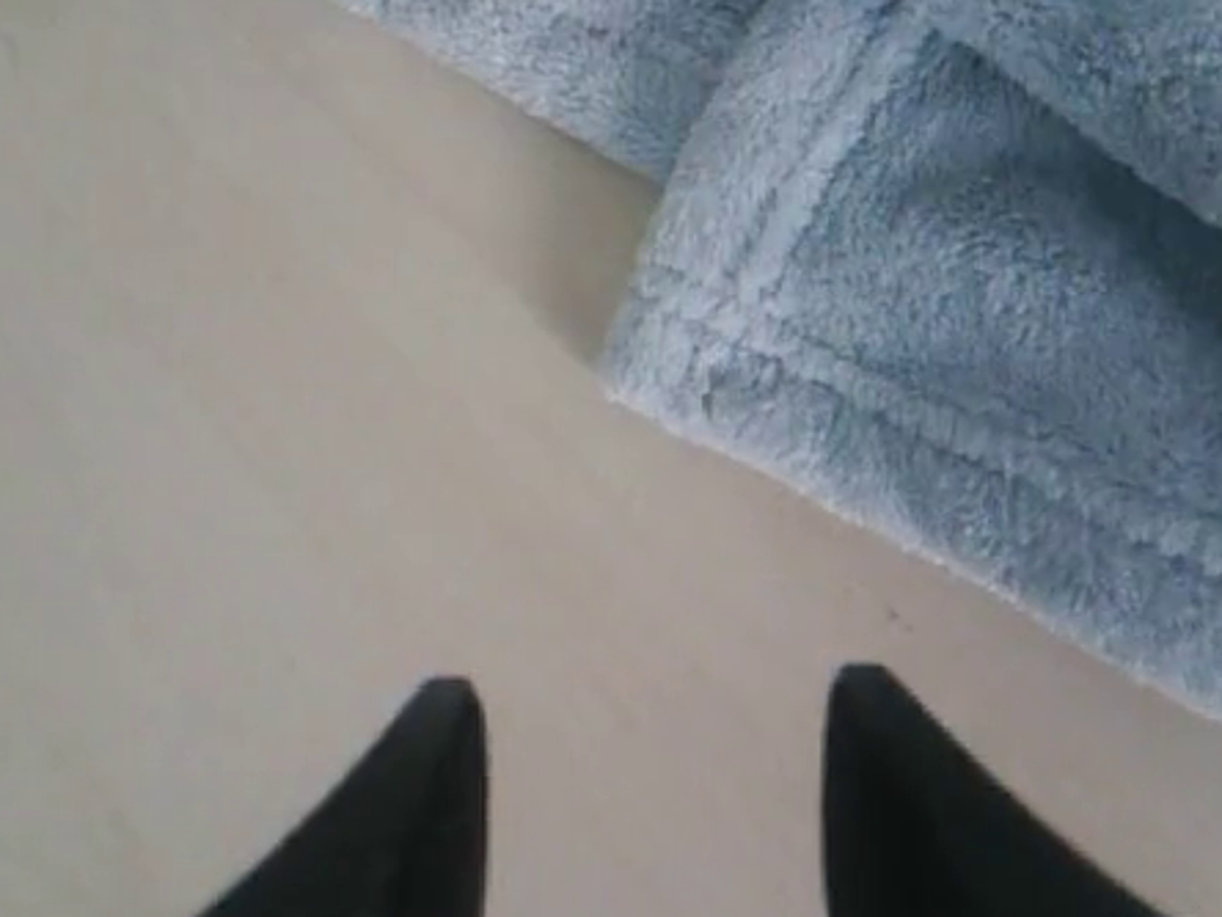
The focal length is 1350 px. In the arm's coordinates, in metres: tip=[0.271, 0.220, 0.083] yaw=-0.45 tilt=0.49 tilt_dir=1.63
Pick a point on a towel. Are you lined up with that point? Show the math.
Towel: at (1088, 150)
Where the gripper would land: (779, 669)
Error right in the picture ≈ 0.042 m
Error up in the picture ≈ 0.074 m
Picture right, in the arm's axes = (cos(yaw), sin(yaw)) = (cos(-0.45), sin(-0.45)) = (0.900, -0.435)
Picture up, in the arm's axes = (-sin(yaw), cos(yaw)) = (0.435, 0.900)
Move = error right * picture right + error up * picture up = 0.042 * (0.900, -0.435) + 0.074 * (0.435, 0.900) = (0.070, 0.048) m
Goal = tip + move = (0.271, 0.220) + (0.070, 0.048) = (0.341, 0.268) m
Distance to move = sqrt(0.070^2 + 0.048^2) = 0.085 m
Lined up (within 0.02 m)? 0.085 >= 0.02, so no
